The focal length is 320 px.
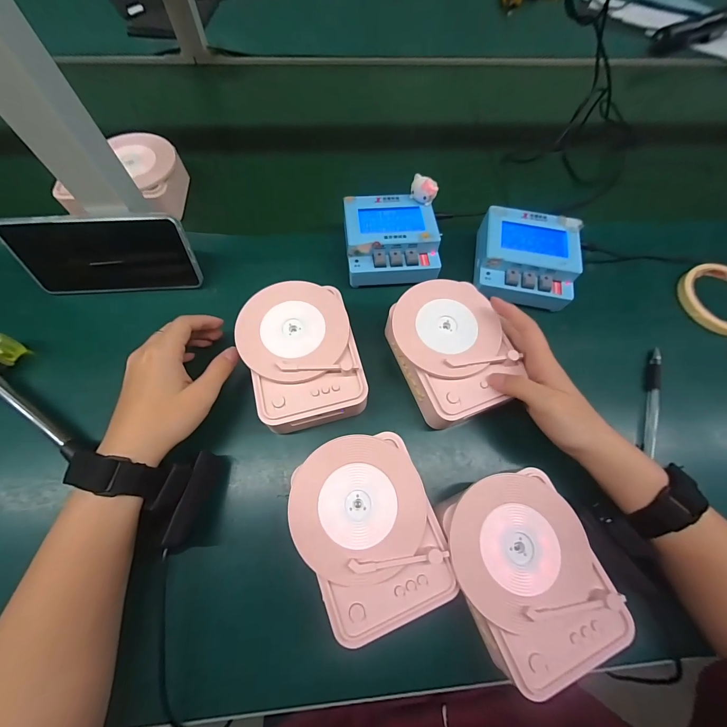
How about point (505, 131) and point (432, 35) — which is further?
point (432, 35)

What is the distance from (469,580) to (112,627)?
0.260m

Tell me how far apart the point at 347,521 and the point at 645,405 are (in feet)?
1.065

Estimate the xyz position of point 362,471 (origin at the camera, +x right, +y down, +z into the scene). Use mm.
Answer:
(-1, 84, 250)

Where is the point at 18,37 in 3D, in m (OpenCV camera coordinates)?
(-0.221, -0.209, 0.206)

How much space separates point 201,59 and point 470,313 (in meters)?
0.646

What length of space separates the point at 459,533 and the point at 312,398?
154 millimetres

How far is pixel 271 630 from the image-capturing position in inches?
10.47

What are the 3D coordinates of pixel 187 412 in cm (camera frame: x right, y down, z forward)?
(-14.3, 4.0, 25.9)

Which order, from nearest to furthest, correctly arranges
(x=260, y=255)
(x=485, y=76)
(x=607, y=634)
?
(x=607, y=634)
(x=260, y=255)
(x=485, y=76)

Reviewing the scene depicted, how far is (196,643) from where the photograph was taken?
0.776 feet

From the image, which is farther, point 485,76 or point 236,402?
point 485,76

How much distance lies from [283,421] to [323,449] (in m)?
0.044

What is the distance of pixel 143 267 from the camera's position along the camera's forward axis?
18.99 inches

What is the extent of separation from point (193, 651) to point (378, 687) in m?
0.155

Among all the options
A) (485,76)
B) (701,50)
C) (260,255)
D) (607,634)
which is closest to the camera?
(607,634)

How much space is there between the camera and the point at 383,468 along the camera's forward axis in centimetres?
25.1

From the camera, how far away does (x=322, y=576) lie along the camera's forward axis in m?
0.227

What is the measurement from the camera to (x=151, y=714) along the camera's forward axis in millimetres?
215

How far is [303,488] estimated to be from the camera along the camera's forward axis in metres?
0.242

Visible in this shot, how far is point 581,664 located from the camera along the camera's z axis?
0.215 m

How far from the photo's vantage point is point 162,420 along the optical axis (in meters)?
0.244

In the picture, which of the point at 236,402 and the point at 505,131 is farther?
the point at 505,131
